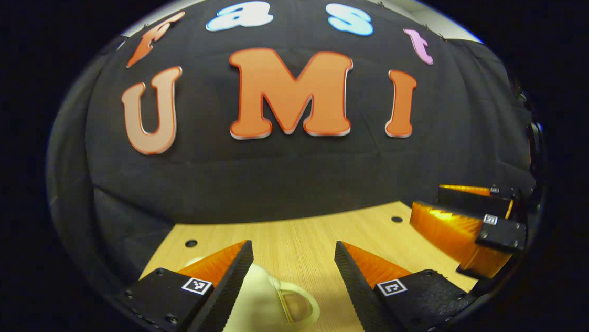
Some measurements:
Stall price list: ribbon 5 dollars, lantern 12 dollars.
Q: What's the camera depth reading for the wooden table near x=296, y=243?
A: 49.1cm.
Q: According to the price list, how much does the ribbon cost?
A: 5 dollars
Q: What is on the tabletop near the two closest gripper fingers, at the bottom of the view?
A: A pale cream, rounded object with a loop like a handle is on the tabletop.
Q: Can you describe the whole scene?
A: A fisheye view shows a light wooden surface in front of a dark cloth backdrop decorated with large colourful letters. Orange and black gripper fingers reach in from the bottom, and a similar orange and black device is at the right.
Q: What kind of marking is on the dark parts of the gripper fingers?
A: Small black-and-white square markers
